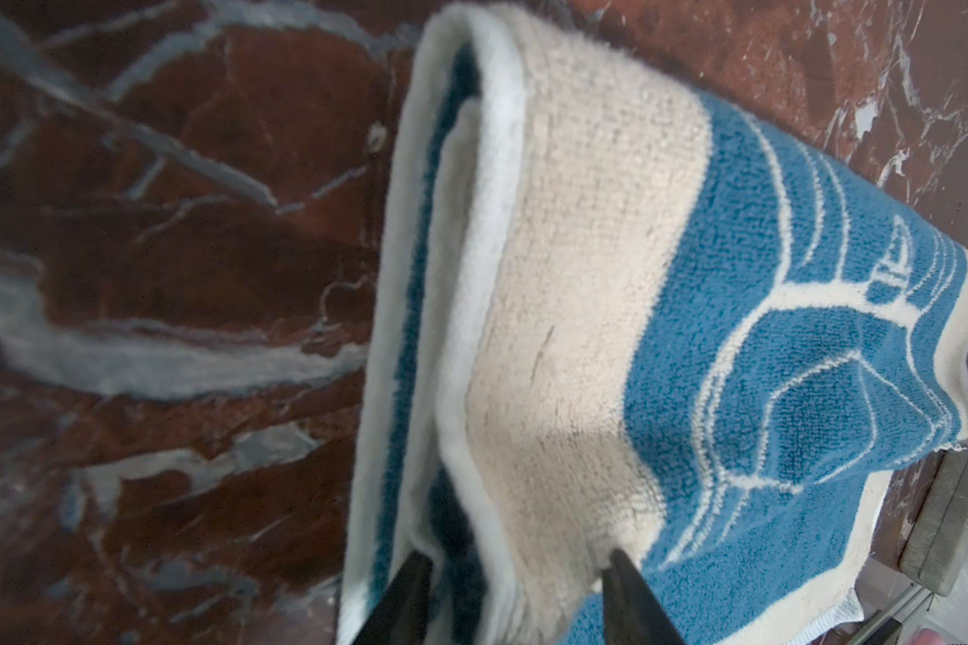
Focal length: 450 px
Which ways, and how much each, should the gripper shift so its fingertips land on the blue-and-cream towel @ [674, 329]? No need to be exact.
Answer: 4 centimetres right, 4 centimetres up, 4 centimetres forward
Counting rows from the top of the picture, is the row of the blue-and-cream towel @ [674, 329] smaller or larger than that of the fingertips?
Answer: smaller
